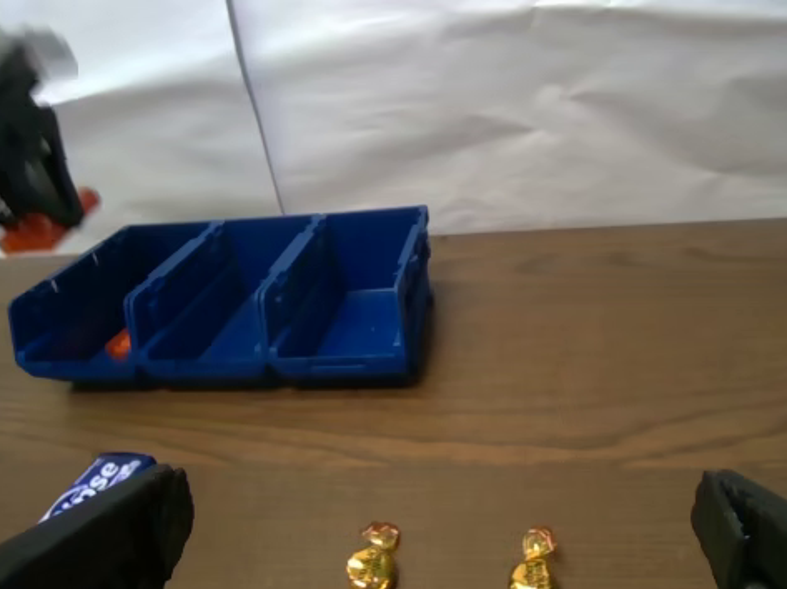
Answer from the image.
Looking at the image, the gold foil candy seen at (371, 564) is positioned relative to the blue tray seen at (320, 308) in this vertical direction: down.
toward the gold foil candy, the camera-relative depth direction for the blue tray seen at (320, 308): closer
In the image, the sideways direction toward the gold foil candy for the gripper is left.
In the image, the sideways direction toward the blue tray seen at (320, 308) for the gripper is left.
